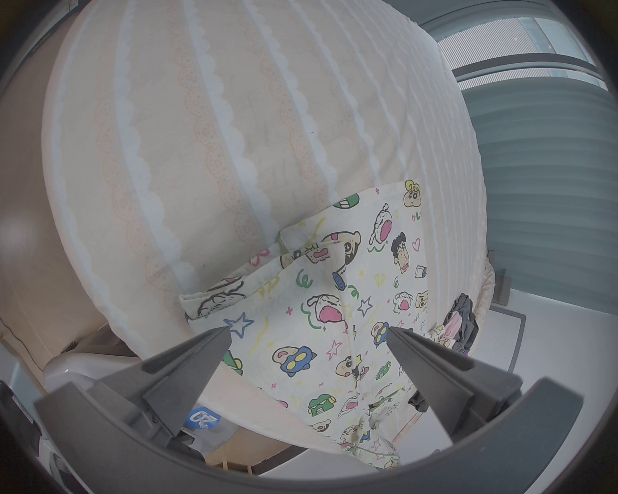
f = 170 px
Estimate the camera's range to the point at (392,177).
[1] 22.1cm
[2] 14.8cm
[1]

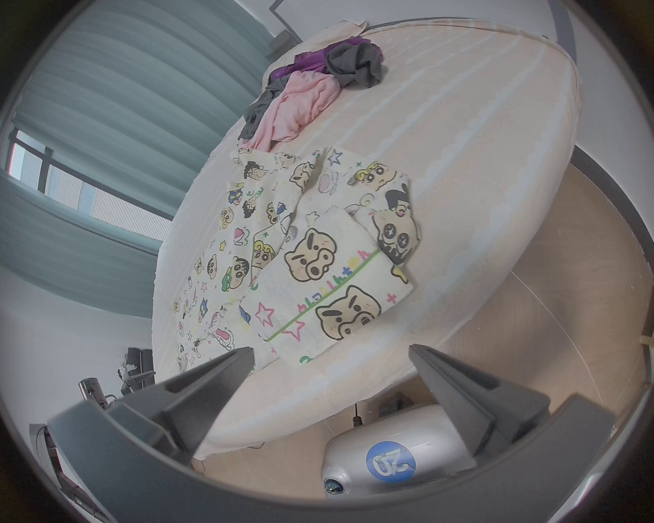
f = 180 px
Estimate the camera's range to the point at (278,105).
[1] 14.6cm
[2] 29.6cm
[2]

